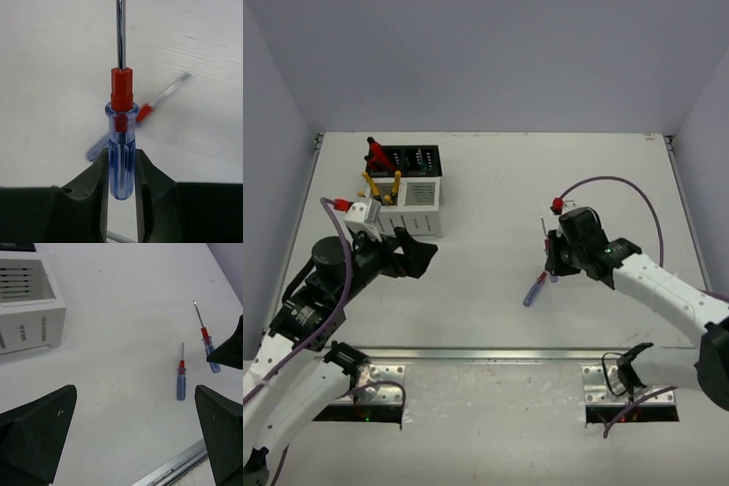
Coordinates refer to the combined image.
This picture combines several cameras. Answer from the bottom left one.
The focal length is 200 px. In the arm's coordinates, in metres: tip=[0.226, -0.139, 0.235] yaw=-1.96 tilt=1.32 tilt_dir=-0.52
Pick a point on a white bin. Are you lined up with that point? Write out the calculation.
White bin: pixel (30, 331)
Going straight down, the gripper lands at: (81, 425)
Gap right in the picture: about -0.104 m
Gap up in the picture: about 0.127 m
Picture right, in the arm's axes = (cos(yaw), sin(yaw)) = (cos(-1.96), sin(-1.96)) = (-0.379, -0.925)
Picture up, in the arm's axes = (-sin(yaw), cos(yaw)) = (0.925, -0.379)
Move = gap right * picture right + gap up * picture up = -0.104 * (-0.379, -0.925) + 0.127 * (0.925, -0.379) = (0.157, 0.048) m
New position = tip + move = (0.226, -0.139) + (0.157, 0.048) = (0.383, -0.091) m
Distance to move = sqrt(0.157^2 + 0.048^2) = 0.164 m
Lined up (within 0.02 m)? 0.164 >= 0.02, so no
